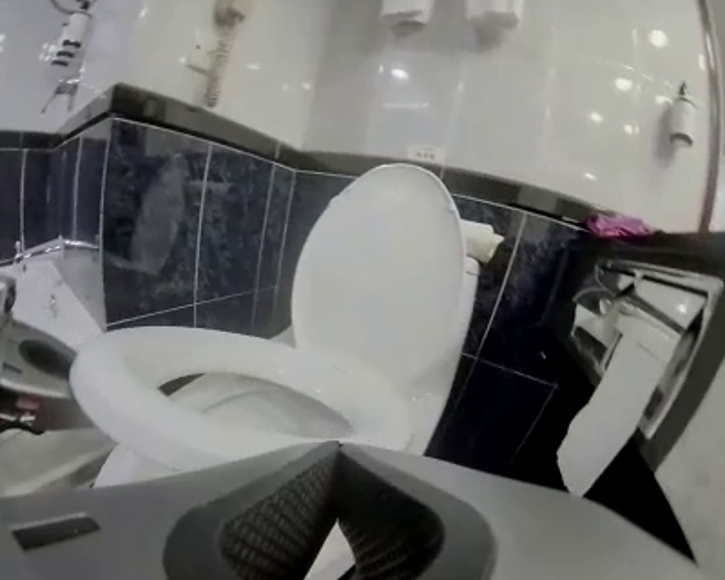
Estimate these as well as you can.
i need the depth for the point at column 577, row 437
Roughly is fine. Close to 29 centimetres.
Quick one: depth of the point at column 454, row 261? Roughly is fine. It's roughly 50 centimetres from the lens.
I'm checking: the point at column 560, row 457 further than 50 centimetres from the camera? No.
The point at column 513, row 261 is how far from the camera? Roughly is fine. Maybe 65 centimetres.
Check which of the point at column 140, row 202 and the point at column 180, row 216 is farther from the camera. The point at column 180, row 216 is more distant.
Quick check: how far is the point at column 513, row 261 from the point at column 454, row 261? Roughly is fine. I get 26 centimetres.
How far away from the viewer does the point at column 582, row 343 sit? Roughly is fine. The depth is 40 centimetres.
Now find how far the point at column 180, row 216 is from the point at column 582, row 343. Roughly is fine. It comes to 84 centimetres.
